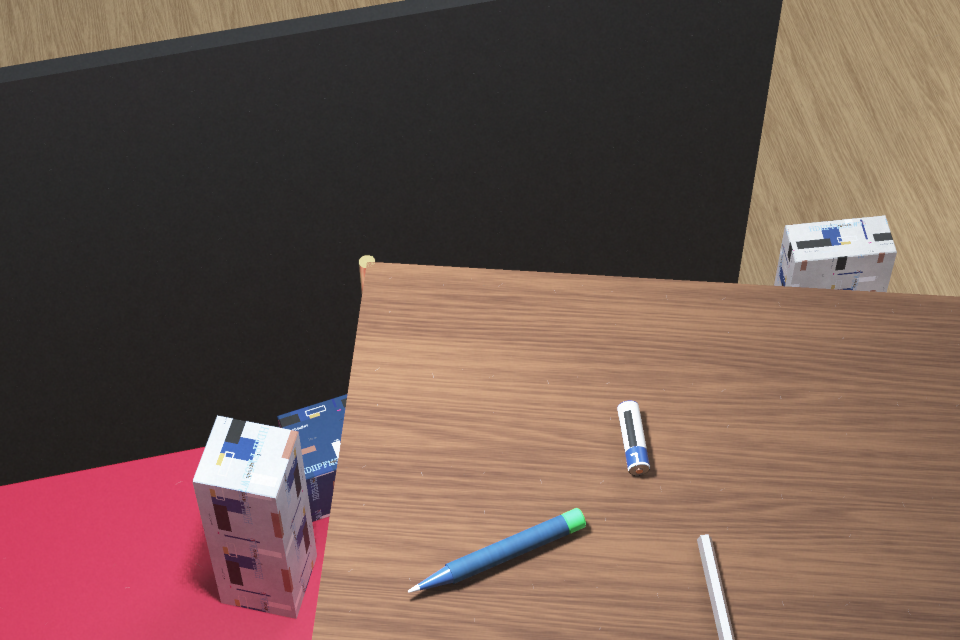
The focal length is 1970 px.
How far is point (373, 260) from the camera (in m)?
1.388
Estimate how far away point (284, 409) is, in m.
2.343
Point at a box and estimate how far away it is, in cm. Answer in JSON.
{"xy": [256, 515], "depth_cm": 152.2}
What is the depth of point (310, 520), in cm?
163.2
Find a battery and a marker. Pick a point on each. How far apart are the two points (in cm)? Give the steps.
Battery: pixel (633, 438), depth ≈ 128.0 cm
Marker: pixel (505, 550), depth ≈ 123.3 cm
Difference in the image plane ≈ 10.8 cm
Depth difference = 128.0 - 123.3 = 4.7 cm
Straight-line distance = √(difference in the image plane² + depth difference²) = √(10.8² + 4.7²) = 11.8 cm
